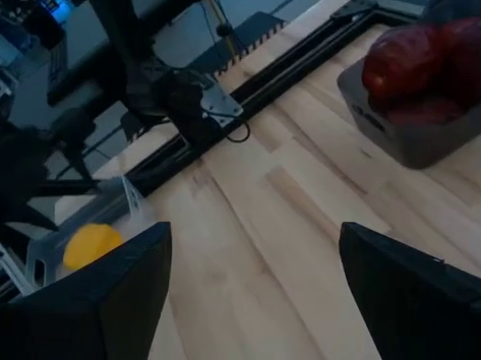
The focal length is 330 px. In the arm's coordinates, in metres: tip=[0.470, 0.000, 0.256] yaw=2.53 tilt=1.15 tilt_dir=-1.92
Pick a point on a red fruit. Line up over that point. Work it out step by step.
Red fruit: at (403, 63)
Going straight down, the gripper lands: below the picture
Offset right in the picture ≈ 0.105 m
Offset up in the picture ≈ 0.249 m
Picture right, in the arm's axes = (cos(yaw), sin(yaw)) = (cos(2.53), sin(2.53)) = (-0.819, 0.574)
Picture up, in the arm's axes = (-sin(yaw), cos(yaw)) = (-0.574, -0.819)
Move = offset right × picture right + offset up × picture up = 0.105 × (-0.819, 0.574) + 0.249 × (-0.574, -0.819) = (-0.229, -0.144) m
Target = tip + move = (0.470, 0.000) + (-0.229, -0.144) = (0.241, -0.144) m
Distance to move = √((-0.229)² + (-0.144)²) = 0.271 m
Lined up before moving (within 0.02 m)? 0.271 ≥ 0.02, so no
